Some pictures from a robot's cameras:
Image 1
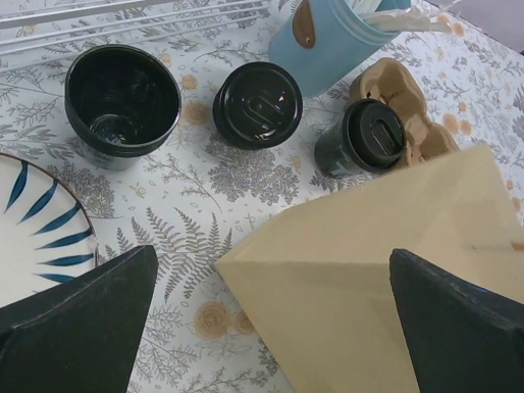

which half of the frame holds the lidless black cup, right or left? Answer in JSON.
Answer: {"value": "left"}
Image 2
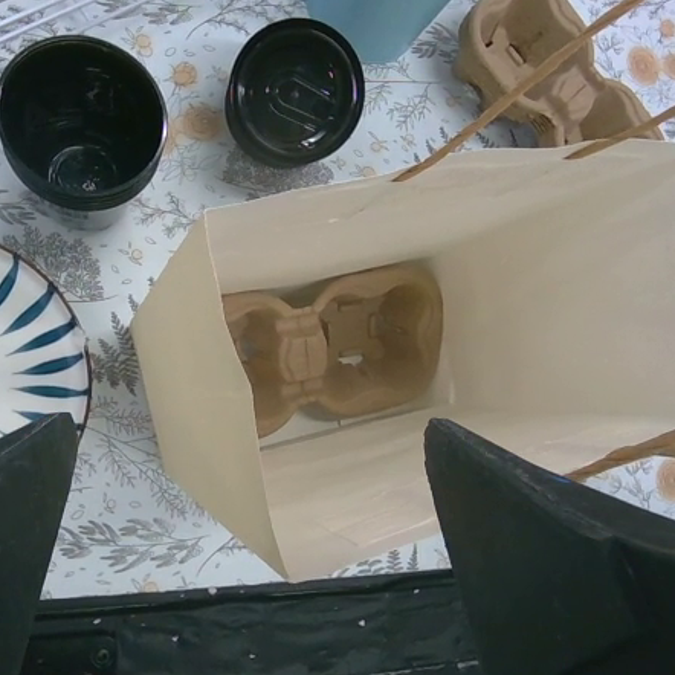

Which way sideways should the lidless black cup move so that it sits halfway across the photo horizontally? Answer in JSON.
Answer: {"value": "right"}
